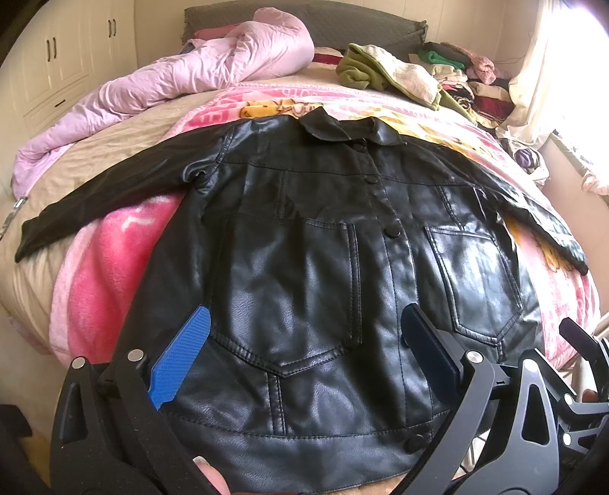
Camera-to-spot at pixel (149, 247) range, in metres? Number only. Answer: 0.205
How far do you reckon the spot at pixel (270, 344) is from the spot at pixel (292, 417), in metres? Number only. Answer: 0.057
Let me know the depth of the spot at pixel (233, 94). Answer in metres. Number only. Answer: 0.562
